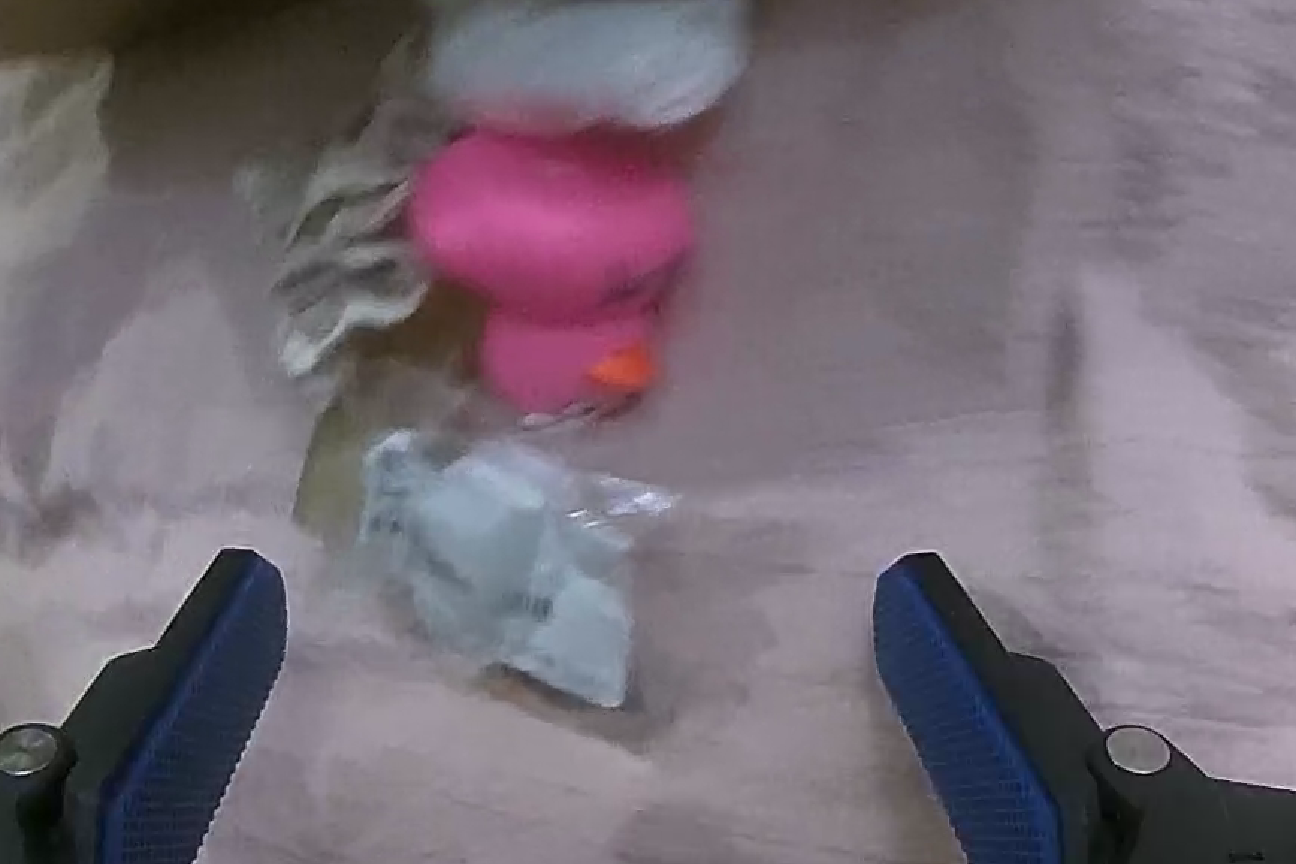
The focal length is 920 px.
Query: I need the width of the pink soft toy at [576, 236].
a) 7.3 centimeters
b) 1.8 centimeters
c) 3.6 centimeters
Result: c) 3.6 centimeters
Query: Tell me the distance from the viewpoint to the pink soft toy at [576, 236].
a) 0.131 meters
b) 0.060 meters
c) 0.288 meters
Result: a) 0.131 meters
